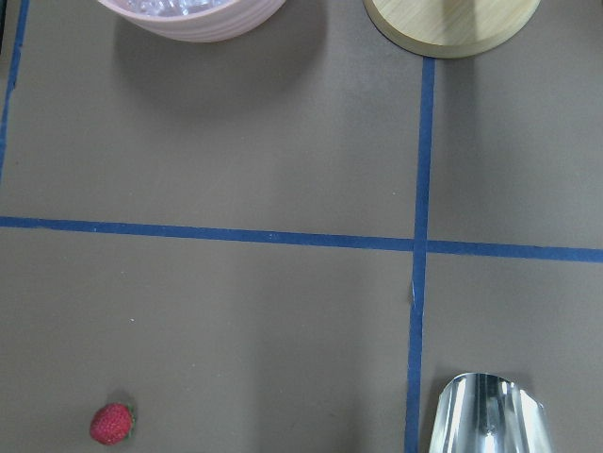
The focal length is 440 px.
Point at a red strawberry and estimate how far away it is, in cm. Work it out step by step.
Pixel: (111, 424)
Endpoints: (95, 415), (129, 432)
Apparent span = √((129 - 95)² + (432 - 415)²) = 38 px
Physical span ≈ 3.0 cm
Distance = focal length × physical span / apparent span = 440 × 3.0 / 38 = 34.7 cm
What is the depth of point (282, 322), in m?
0.358
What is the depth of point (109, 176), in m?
0.400
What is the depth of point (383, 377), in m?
0.340
